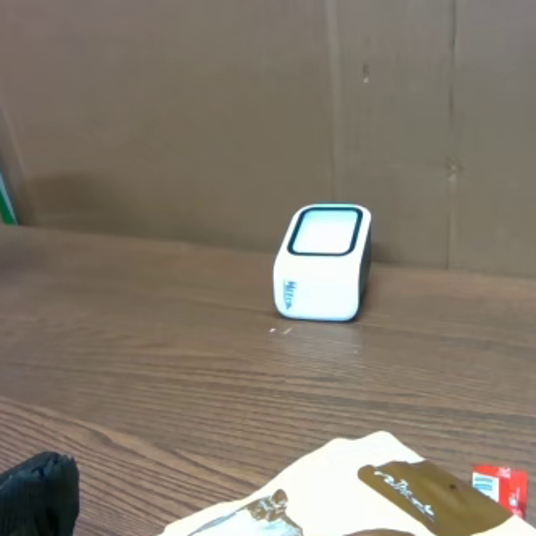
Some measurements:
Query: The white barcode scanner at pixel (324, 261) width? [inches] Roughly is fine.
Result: 4 in
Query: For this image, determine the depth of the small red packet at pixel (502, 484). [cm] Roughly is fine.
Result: 32 cm
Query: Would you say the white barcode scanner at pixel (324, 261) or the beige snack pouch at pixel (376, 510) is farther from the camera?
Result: the white barcode scanner
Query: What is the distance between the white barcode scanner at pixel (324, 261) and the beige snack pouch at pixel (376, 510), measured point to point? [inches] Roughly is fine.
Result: 11 in
